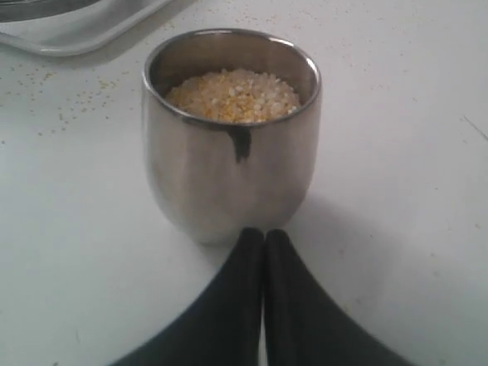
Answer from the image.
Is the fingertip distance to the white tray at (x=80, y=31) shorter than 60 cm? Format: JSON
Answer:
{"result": true}
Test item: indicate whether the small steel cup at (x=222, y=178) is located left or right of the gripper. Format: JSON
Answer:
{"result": "left"}
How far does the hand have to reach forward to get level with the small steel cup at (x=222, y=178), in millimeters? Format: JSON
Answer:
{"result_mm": 30}
